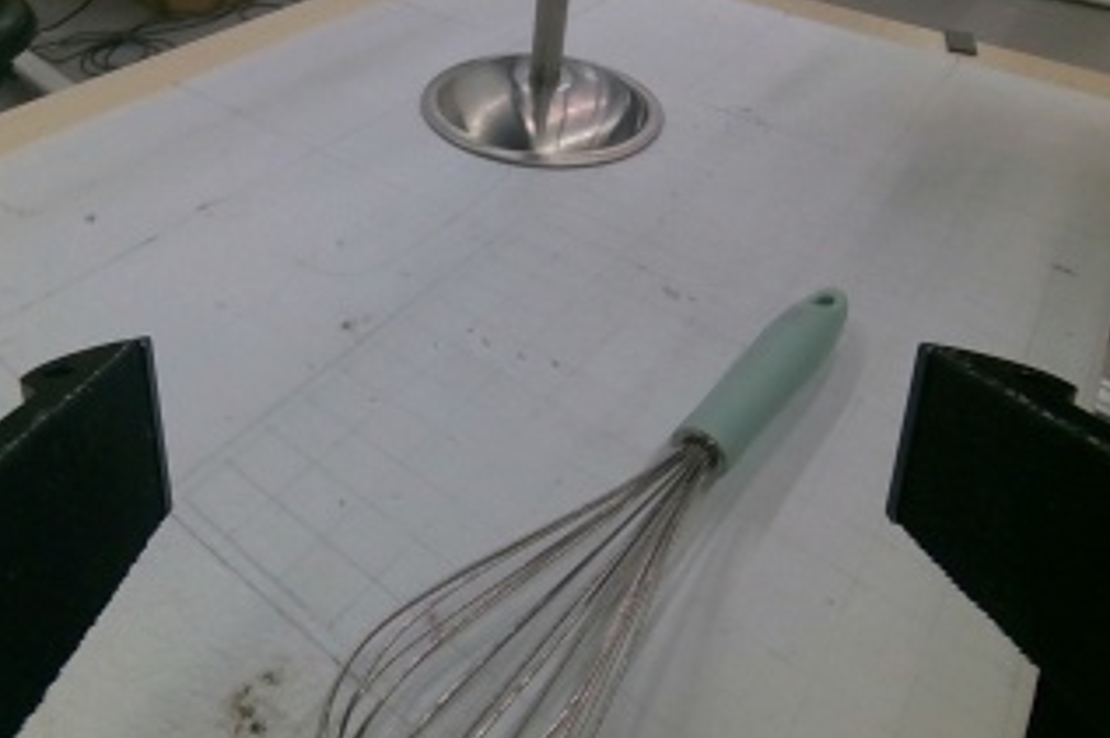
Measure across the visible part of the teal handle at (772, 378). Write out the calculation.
Real size ≈ 2.1 cm
Edge pixels: (746, 354), (790, 394)
Apparent size = √((790 - 746)² + (394 - 354)²) = 59 px
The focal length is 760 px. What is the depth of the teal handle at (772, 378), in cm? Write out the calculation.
Depth = focal length · real size / apparent size = 760 · 2.1 / 59 = 27.1 cm
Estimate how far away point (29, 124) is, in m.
0.447
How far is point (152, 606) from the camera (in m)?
0.231
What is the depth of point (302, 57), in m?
0.521
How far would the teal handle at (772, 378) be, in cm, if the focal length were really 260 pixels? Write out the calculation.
Depth = focal length · real size / apparent size = 260 · 2.1 / 59 = 9.3 cm
